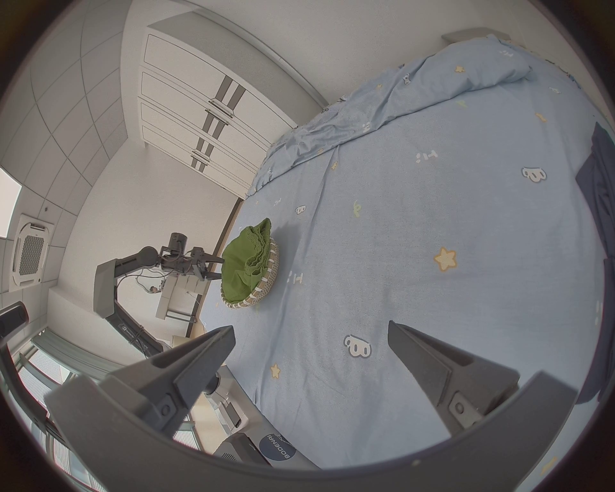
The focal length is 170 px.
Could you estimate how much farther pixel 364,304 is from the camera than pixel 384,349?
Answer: about 59 millimetres
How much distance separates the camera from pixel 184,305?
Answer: about 2655 millimetres
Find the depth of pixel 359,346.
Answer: about 248 millimetres
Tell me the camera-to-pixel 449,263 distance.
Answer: about 203 millimetres
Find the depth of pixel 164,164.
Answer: about 2146 millimetres
